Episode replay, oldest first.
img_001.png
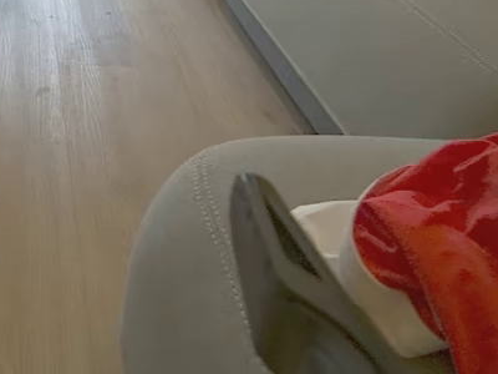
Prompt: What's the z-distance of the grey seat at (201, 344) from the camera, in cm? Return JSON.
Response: {"value_cm": 42.5}

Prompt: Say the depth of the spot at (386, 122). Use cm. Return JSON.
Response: {"value_cm": 97.4}

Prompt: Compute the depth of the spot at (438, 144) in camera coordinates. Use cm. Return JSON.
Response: {"value_cm": 58.8}

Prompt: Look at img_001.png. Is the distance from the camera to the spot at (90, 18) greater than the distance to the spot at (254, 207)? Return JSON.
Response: {"value": true}

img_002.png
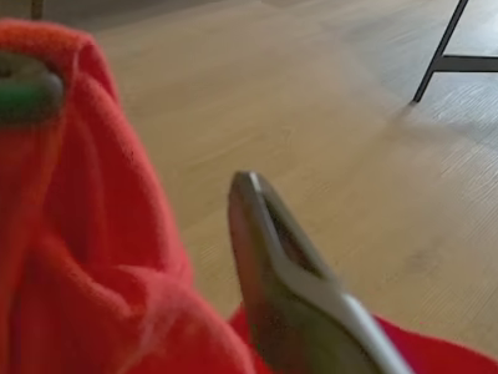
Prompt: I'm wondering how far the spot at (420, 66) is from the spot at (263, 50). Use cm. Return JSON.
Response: {"value_cm": 42.3}

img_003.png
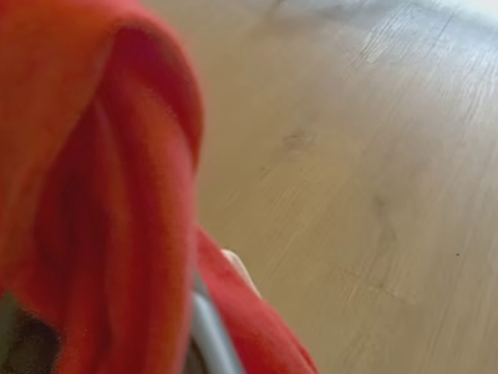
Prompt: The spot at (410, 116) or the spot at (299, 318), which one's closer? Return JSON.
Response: {"value": "spot at (299, 318)"}

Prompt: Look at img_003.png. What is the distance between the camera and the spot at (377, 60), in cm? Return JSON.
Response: {"value_cm": 133.5}

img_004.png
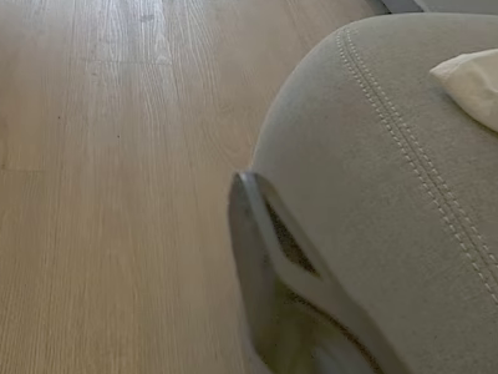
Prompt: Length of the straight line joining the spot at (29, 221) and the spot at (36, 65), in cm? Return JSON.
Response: {"value_cm": 36.3}

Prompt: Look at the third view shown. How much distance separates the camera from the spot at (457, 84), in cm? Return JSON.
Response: {"value_cm": 132.7}

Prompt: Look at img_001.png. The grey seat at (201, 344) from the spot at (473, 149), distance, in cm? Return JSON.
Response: {"value_cm": 20.6}

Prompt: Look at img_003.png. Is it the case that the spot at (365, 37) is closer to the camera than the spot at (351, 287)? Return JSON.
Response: {"value": false}

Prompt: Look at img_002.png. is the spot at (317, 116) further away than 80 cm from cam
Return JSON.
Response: {"value": true}

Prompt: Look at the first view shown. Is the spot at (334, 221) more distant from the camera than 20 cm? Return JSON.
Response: {"value": true}

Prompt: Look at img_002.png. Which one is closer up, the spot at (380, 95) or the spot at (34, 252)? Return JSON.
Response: {"value": "spot at (34, 252)"}

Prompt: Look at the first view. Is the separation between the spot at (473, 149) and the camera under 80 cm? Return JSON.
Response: {"value": true}

